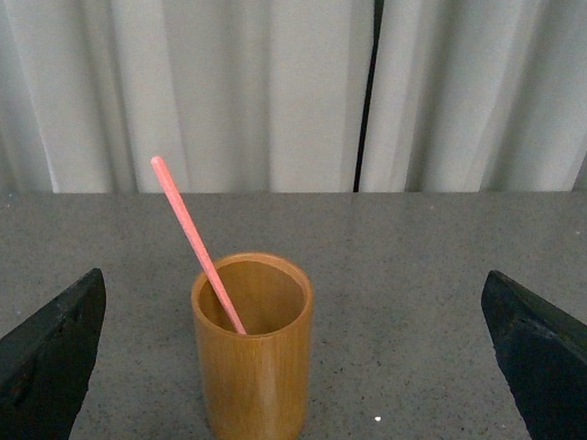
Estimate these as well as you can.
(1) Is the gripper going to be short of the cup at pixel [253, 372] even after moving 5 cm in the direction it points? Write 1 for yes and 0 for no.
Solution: 1
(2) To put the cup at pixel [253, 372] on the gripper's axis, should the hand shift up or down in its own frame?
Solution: down
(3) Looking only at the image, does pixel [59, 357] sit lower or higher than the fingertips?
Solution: lower
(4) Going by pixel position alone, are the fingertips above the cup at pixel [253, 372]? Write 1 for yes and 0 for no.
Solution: 1
